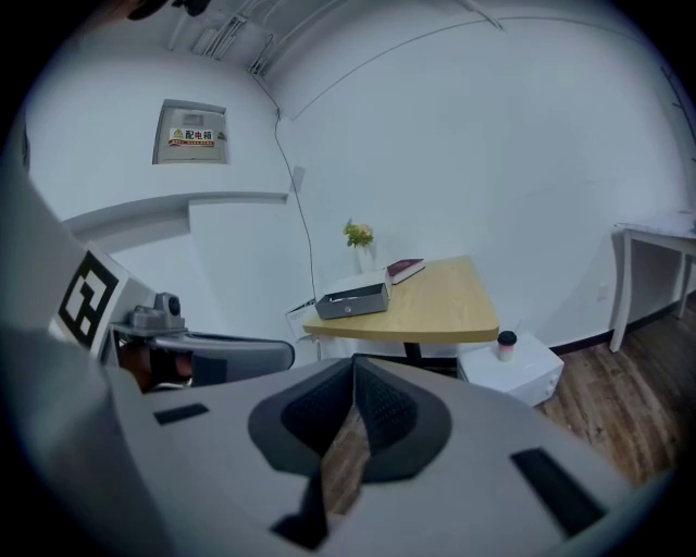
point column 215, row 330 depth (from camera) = 0.667 m
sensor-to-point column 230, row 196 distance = 0.797 m
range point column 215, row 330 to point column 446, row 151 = 1.445 m
